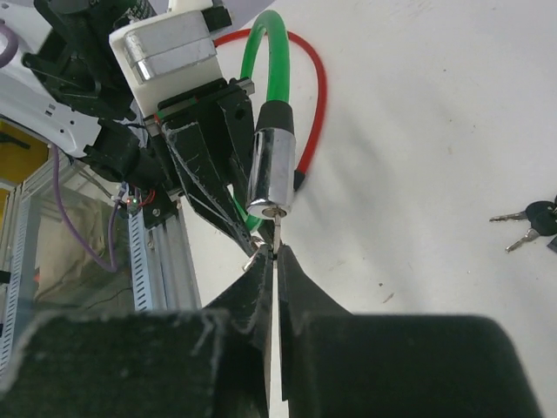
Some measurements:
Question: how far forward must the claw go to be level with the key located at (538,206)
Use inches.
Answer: Still 4.9 in.

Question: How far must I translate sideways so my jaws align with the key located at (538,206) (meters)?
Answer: For the key located at (538,206): 0.246 m right.

